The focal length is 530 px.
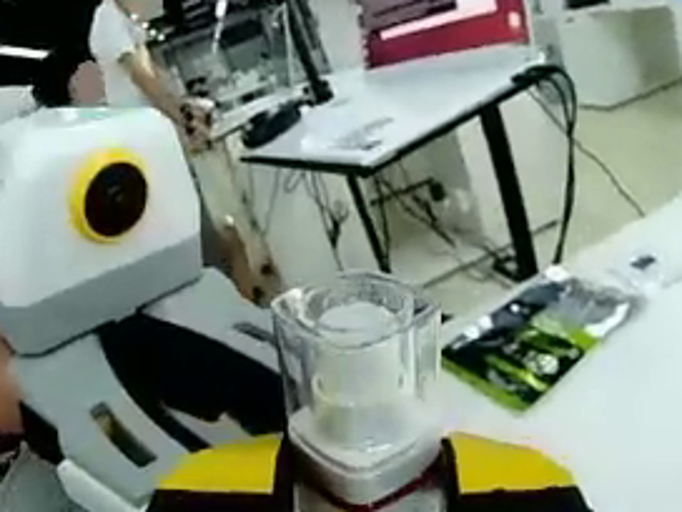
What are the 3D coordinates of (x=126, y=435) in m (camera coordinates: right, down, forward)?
(-0.060, 0.051, 0.135)

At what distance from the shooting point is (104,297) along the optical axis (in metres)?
0.154

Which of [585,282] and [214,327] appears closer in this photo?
[214,327]

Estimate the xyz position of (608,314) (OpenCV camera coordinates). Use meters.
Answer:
(0.221, 0.053, 0.401)

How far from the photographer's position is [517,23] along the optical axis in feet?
1.652

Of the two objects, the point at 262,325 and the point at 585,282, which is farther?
the point at 585,282

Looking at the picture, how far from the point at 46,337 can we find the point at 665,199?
2433mm

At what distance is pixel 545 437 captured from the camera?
1.047ft

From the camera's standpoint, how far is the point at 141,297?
16.7 cm

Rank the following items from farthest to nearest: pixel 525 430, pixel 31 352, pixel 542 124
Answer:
pixel 542 124
pixel 525 430
pixel 31 352

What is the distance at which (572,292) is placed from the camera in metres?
0.447

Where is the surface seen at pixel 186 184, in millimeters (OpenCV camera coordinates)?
(-50, -22, 166)

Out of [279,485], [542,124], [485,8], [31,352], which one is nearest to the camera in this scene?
[279,485]

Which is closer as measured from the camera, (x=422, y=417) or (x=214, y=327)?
(x=422, y=417)

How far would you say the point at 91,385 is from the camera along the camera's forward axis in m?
0.142

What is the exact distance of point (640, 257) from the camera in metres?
0.454

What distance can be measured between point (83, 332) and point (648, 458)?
1.000 ft

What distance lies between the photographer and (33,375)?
0.139 meters

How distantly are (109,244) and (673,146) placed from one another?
3.065 metres

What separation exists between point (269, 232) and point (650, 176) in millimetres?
1832

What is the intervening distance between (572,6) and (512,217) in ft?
10.638

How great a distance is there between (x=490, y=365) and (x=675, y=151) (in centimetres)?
267.5

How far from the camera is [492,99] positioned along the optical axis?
0.493 meters
